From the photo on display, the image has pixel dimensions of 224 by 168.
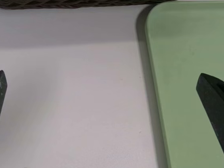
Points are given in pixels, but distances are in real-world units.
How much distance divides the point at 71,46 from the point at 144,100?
4.04 inches

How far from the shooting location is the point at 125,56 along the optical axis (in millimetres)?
303

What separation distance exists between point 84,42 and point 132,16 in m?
0.071

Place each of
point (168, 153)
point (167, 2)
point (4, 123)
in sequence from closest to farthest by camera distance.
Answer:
point (4, 123), point (168, 153), point (167, 2)

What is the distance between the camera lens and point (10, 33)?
0.278 m

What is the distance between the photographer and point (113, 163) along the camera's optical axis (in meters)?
0.265

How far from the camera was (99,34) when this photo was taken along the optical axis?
0.304 meters

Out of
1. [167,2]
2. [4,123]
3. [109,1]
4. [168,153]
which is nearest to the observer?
[4,123]

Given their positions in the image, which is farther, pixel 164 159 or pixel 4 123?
pixel 164 159

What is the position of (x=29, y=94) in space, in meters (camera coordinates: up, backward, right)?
(-0.011, -0.264, -0.087)

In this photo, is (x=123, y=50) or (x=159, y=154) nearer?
(x=159, y=154)

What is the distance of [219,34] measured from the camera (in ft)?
1.114

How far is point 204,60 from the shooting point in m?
0.324

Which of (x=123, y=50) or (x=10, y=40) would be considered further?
(x=123, y=50)

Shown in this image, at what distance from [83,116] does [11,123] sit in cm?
7.4

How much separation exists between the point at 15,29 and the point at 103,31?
102mm

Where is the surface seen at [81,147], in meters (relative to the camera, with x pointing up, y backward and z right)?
(-0.065, -0.262, -0.032)

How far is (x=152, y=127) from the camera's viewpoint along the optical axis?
28.6cm

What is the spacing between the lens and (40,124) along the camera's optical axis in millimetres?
259

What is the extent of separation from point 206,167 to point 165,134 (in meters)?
0.058

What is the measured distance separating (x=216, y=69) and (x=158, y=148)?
4.81 inches

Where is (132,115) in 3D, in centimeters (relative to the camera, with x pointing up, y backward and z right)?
(-3.4, -28.4, 2.1)

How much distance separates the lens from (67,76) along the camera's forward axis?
28.0cm
